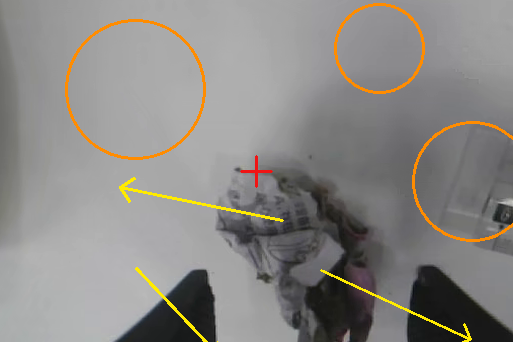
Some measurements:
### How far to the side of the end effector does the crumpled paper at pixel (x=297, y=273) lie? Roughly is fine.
3 mm left

